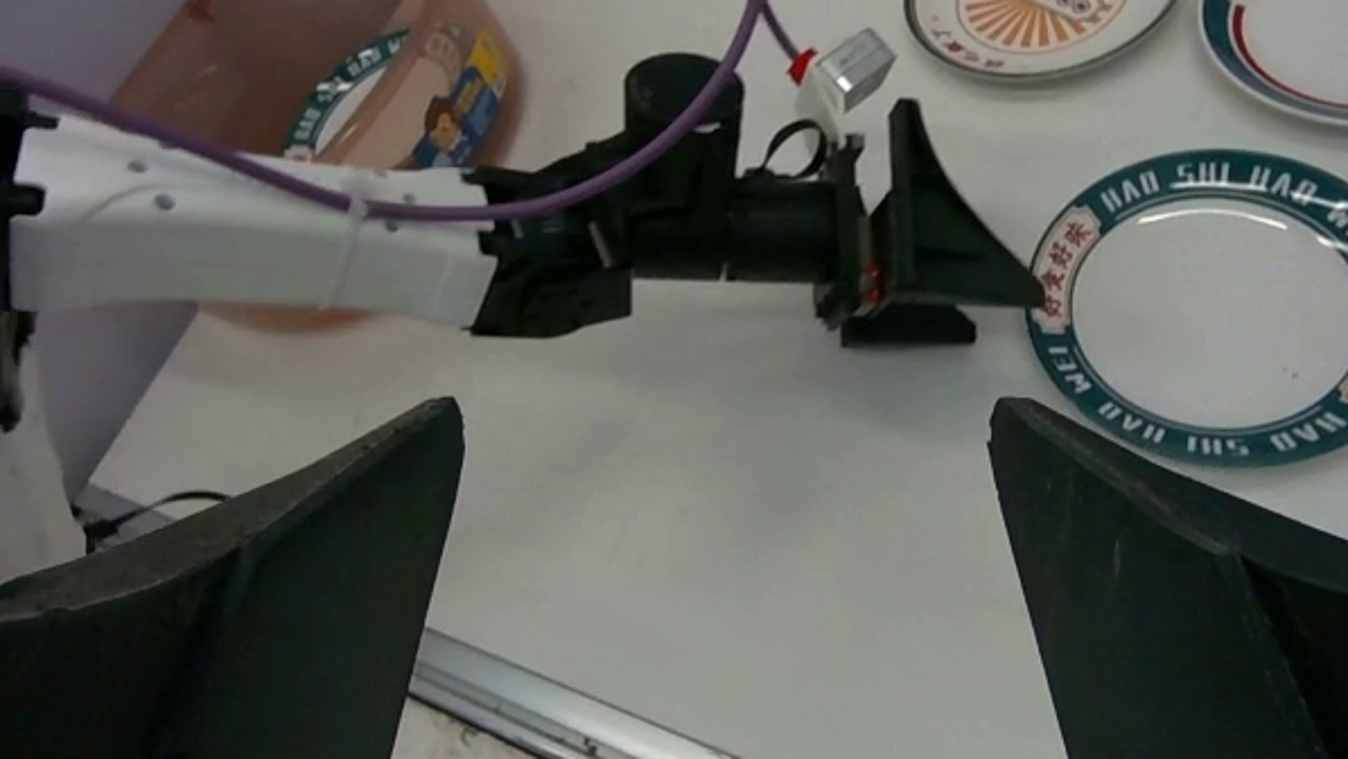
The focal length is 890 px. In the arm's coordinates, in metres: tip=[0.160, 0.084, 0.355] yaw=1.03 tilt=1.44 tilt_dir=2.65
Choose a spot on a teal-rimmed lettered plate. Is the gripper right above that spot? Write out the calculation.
Teal-rimmed lettered plate: pixel (1236, 319)
Where the gripper would land: (991, 718)
Error right in the image ≈ 0.168 m
Error up in the image ≈ 0.192 m
Image right, in the arm's axes = (cos(yaw), sin(yaw)) = (cos(1.03), sin(1.03)) = (0.515, 0.857)
Image up, in the arm's axes = (-sin(yaw), cos(yaw)) = (-0.857, 0.515)
Move = error right × image right + error up × image up = 0.168 × (0.515, 0.857) + 0.192 × (-0.857, 0.515) = (-0.078, 0.243) m
New position = tip + move = (0.160, 0.084) + (-0.078, 0.243) = (0.082, 0.327) m
Length of the move = √((-0.078)² + 0.243²) = 0.255 m
Lined up (within 0.02 m)? 0.255 ≥ 0.02, so no
